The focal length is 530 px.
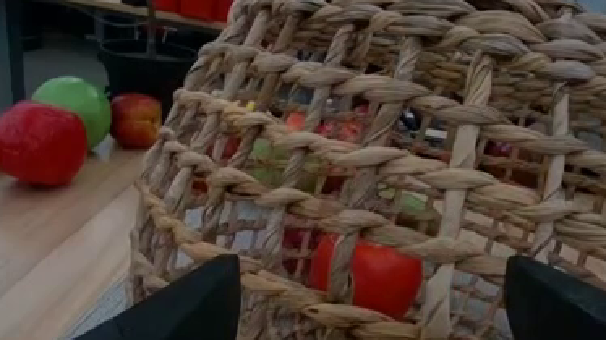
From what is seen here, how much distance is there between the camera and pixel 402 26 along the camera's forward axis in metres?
0.158

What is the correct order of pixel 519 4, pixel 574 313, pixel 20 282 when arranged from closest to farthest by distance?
pixel 574 313 < pixel 519 4 < pixel 20 282

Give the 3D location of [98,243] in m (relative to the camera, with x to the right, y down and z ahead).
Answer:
(-0.168, 0.061, 0.439)

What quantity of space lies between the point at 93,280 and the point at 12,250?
0.252 ft

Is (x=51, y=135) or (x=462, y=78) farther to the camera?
(x=51, y=135)

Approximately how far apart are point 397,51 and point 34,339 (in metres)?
0.291

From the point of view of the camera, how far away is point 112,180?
1.820 feet

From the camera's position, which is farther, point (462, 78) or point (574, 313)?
point (462, 78)

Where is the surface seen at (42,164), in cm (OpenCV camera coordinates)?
(-23.7, -0.5, 49.2)

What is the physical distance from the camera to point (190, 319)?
0.257 feet

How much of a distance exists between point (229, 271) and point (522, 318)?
56 mm

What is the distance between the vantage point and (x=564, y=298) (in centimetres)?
8.1

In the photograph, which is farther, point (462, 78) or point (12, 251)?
point (12, 251)

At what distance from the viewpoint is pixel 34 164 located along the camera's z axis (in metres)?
0.490

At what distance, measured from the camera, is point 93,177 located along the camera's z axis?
55.6 cm

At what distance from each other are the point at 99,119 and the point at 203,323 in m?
0.550

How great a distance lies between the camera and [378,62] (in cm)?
17.3

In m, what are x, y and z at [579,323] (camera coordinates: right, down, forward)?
(0.042, 0.023, 0.077)

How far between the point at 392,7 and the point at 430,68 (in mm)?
22

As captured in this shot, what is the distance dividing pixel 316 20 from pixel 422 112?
0.171ft

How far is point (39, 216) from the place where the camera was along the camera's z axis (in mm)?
466

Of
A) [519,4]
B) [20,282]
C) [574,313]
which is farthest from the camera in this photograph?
[20,282]

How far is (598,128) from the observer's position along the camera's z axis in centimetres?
15.7
